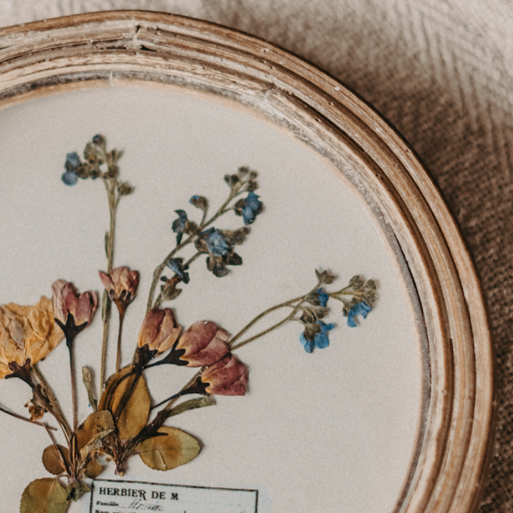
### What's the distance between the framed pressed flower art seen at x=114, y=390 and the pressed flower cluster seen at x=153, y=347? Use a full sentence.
The real-world distance between the framed pressed flower art seen at x=114, y=390 and the pressed flower cluster seen at x=153, y=347 is approximately 1.4 cm.

